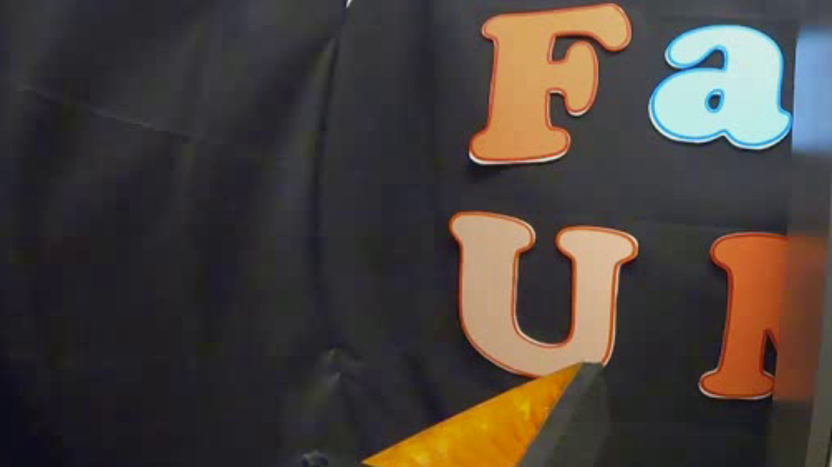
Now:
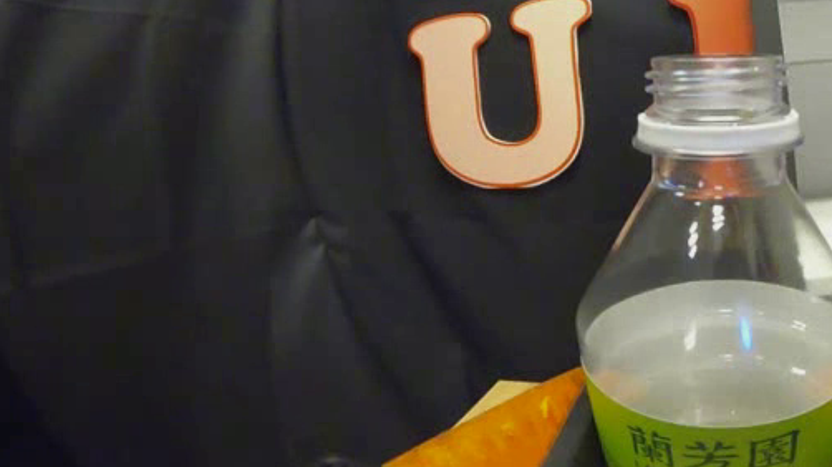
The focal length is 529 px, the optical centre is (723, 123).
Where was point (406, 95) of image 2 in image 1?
[440, 265]
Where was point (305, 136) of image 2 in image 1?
[332, 281]
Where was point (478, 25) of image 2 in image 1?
[523, 233]
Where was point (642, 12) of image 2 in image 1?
[685, 263]
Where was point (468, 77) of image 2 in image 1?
[506, 277]
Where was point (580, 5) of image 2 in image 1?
[627, 245]
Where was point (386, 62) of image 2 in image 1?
[423, 232]
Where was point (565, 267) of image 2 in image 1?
hidden
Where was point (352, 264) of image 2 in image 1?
[362, 402]
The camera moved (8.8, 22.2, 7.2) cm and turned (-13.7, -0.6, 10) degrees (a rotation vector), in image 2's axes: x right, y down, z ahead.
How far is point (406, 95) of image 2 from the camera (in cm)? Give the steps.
Same point in image 1: (440, 265)
Lens distortion: too large to triangulate
Depth by eye ≈ 75.1 cm
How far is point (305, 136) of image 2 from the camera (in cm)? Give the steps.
Same point in image 1: (332, 281)
Lens distortion: too large to triangulate
Depth by eye ≈ 69.1 cm
